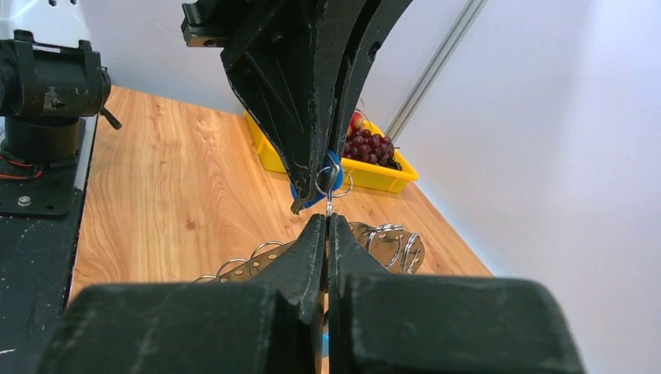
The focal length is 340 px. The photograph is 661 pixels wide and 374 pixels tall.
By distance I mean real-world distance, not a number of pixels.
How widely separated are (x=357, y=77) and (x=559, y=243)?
65.6 cm

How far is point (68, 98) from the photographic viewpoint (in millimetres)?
329

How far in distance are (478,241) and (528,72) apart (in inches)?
15.08

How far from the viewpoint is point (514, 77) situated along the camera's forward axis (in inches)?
28.89

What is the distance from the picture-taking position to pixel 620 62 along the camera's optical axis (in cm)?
58.5

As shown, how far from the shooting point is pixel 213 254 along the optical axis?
40.9cm

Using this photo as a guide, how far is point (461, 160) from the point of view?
32.18 inches

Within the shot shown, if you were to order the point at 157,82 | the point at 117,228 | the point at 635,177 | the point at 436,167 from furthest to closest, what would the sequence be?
the point at 436,167 → the point at 157,82 → the point at 635,177 → the point at 117,228

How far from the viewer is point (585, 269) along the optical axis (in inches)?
23.13

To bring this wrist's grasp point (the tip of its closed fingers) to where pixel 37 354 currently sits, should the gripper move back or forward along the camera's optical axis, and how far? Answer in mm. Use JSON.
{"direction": "forward", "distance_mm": 105}

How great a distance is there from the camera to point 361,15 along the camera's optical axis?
0.136 metres

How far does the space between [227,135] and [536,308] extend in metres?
0.658

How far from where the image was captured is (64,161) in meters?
0.391

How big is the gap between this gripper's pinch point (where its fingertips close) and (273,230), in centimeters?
35.5

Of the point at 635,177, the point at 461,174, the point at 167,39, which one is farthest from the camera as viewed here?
the point at 461,174

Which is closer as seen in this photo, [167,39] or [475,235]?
[167,39]

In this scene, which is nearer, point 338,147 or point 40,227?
point 338,147

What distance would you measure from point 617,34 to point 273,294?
81.7 cm

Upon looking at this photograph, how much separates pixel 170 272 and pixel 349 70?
0.316 m

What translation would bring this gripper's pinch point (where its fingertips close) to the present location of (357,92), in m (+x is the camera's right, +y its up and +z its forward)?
(0.020, 0.062, 0.010)

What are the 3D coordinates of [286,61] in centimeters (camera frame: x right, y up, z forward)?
(-1.9, 5.8, 15.7)

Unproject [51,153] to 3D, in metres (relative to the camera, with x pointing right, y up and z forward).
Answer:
(-0.309, 0.036, 0.371)

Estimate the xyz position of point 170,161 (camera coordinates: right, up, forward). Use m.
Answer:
(-0.240, 0.036, 0.509)

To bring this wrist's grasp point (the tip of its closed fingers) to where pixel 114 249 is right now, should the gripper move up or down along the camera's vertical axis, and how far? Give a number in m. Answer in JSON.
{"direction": "down", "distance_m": 0.051}

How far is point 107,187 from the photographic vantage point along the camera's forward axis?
41.6 cm

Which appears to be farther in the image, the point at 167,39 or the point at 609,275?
the point at 167,39

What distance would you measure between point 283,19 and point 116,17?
2.034 ft
